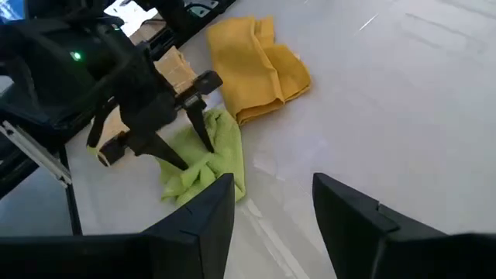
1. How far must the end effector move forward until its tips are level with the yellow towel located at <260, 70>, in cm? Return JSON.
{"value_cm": 31.0}
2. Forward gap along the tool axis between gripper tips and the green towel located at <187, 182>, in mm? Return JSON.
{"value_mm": 193}
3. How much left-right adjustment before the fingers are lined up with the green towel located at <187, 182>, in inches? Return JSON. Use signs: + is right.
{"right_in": -3.7}
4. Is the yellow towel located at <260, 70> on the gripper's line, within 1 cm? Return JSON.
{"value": false}
